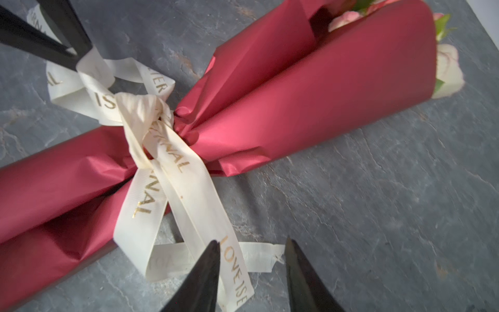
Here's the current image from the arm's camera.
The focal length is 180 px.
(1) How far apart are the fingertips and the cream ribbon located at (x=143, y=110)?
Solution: That's about 0.109 meters.
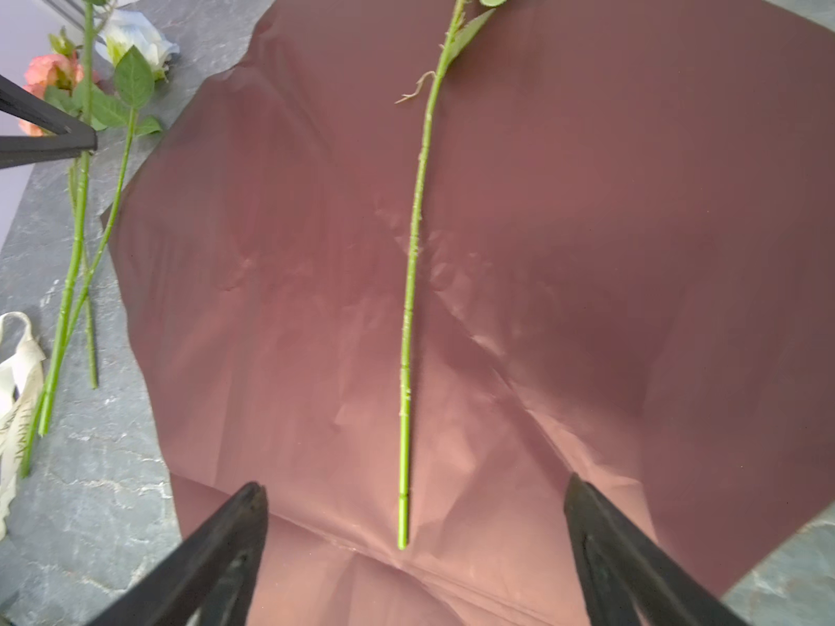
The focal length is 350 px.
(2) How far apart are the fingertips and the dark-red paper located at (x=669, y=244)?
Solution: That's about 0.205 meters.
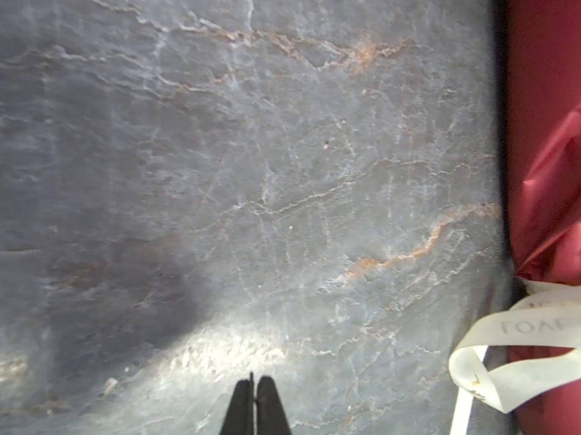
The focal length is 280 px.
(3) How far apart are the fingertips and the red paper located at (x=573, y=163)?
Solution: That's about 0.233 meters.
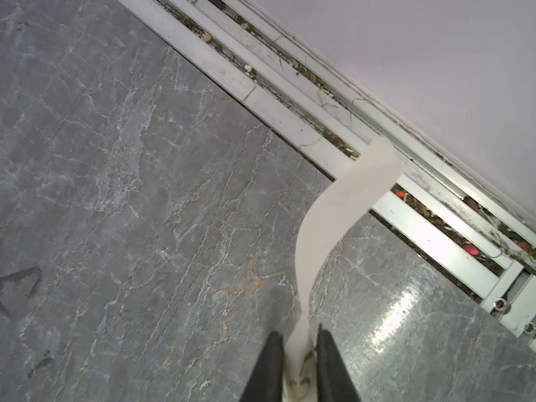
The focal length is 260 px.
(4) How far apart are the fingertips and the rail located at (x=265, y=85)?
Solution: That's about 0.200 meters.
